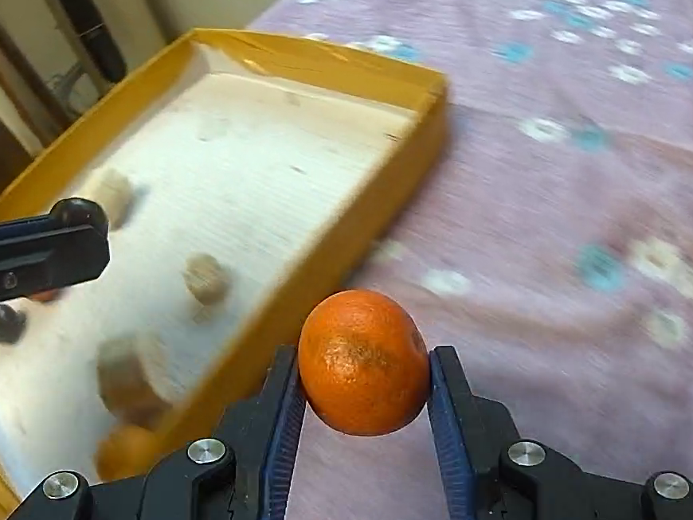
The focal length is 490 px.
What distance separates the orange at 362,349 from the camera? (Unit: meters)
0.104 meters
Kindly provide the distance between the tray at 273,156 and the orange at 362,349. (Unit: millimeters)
216 millimeters
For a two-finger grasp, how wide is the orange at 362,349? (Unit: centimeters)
2.9 centimeters
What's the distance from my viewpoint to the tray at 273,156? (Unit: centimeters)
30.0 centimeters
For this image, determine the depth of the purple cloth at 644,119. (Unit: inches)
10.0 inches
